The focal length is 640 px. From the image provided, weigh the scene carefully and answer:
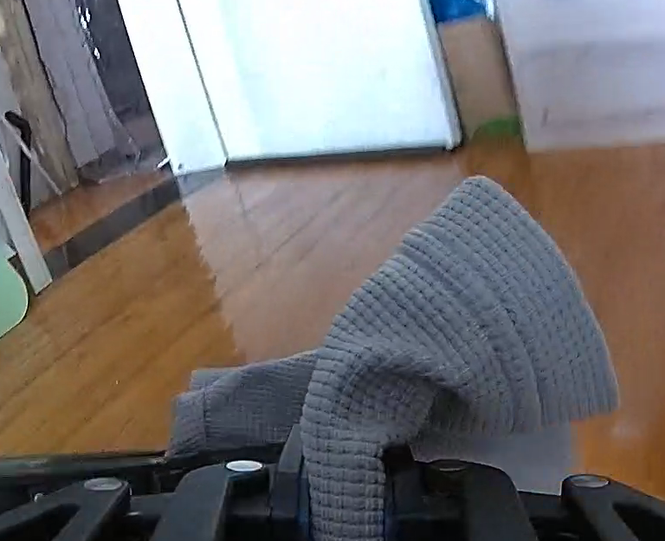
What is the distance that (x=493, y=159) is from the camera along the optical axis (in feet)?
4.045

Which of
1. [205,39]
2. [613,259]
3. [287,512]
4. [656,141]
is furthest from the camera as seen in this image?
[205,39]

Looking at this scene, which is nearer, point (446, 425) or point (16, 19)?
point (446, 425)

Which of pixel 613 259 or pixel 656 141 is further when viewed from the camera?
pixel 656 141

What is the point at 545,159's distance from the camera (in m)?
1.153

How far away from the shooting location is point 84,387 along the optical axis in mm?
803

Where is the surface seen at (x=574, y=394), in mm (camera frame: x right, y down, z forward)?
(48, 24, 119)

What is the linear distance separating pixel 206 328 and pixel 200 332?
1.0cm

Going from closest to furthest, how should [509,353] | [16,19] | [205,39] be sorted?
1. [509,353]
2. [205,39]
3. [16,19]

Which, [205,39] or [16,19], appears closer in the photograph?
[205,39]

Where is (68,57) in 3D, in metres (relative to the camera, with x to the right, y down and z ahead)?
(-1.156, -0.941, 2.564)

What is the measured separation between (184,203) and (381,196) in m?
0.618

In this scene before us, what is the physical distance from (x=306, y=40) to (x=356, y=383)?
4.891ft

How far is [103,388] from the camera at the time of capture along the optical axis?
780 mm

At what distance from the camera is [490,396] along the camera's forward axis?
116mm

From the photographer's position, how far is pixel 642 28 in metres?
1.018

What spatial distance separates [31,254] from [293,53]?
781 millimetres

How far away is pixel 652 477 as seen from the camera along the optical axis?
40.7 centimetres

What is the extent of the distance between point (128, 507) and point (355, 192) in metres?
1.209

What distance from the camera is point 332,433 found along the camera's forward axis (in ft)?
0.363

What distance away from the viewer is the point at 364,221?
1.095 metres

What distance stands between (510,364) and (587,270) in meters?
0.664

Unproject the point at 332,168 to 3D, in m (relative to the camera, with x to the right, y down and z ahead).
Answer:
(-0.001, -0.242, 1.522)
